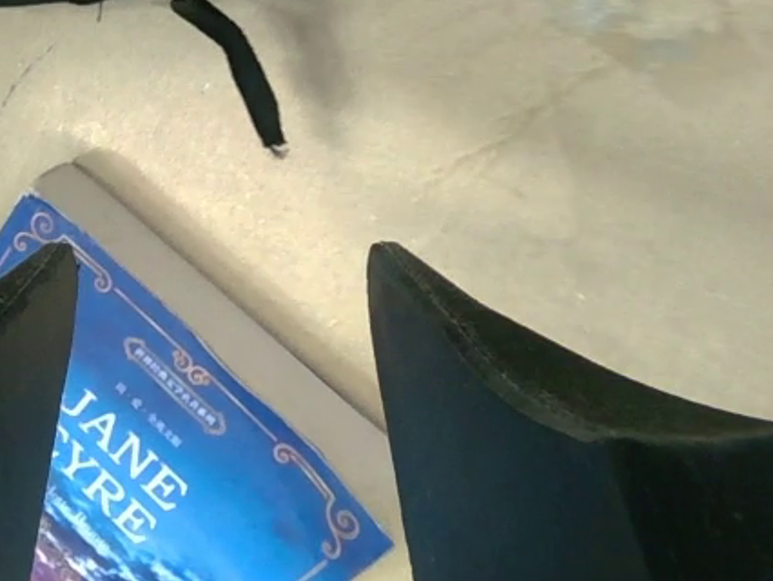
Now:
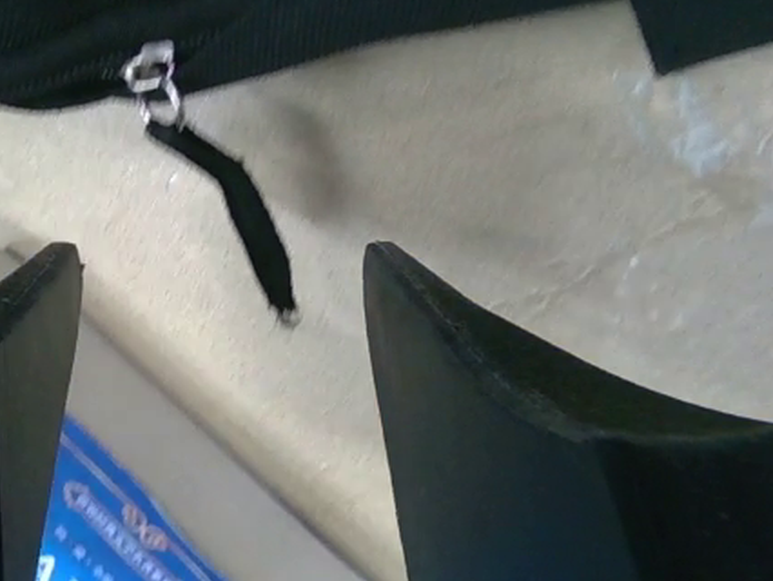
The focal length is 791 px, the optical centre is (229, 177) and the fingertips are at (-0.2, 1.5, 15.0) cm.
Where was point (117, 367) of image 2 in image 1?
[161, 249]
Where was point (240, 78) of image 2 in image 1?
out of view
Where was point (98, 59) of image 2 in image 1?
out of view
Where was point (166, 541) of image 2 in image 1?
[210, 378]
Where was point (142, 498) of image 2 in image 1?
[189, 340]
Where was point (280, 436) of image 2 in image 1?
[295, 298]
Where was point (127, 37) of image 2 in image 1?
out of view
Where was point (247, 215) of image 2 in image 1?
[244, 71]
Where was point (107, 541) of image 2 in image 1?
[161, 385]
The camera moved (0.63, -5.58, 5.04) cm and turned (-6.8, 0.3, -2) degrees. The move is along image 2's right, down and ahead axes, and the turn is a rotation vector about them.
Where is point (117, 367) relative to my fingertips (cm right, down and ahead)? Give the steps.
Match in image 1: (161, 249)
Lens distortion: small
With the camera's turn undone = (161, 249) rotated by (6.8, -0.3, 2) degrees = (156, 152)
Shift in y = 152 - 367 = -215 px
Pixels from centre = 152 - 177 = -25 px
Depth = (focal length * move down - pixels from centre * move ahead) / shift = (791 * (-5.58) - (-25) * 5.04) / (-215) = (-4413.78 - (-126)) / (-215) = -4287.78 / (-215) = 19.9 cm
Right of the camera = (x - centre x) * depth / focal length = (117 - 229) * 19.9 / 791 = -2.8 cm
Down from the camera = (y - centre y) * depth / focal length = (367 - 177) * 19.9 / 791 = 4.8 cm
Offset = (right, down, depth) - fingertips = (-2.8, 4.8, 19.9) - (-0.2, 1.5, 15.0) = (-2.6, 3.3, 4.9) cm
Between the fingers? no
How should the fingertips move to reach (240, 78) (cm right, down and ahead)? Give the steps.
Match in image 1: out of view, so can't triangulate
Estimated depth ≈ 13.3 cm
Right of the camera = (x - centre x) * depth / focal length = (240 - 229) * 13.3 / 791 = 0.2 cm
Down from the camera = (y - centre y) * depth / focal length = (78 - 177) * 13.3 / 791 = -1.7 cm
Offset = (right, down, depth) - fingertips = (0.2, -1.7, 13.3) - (-0.2, 1.5, 15.0) = (0.4, -3.2, -1.7) cm
Between the fingers? no
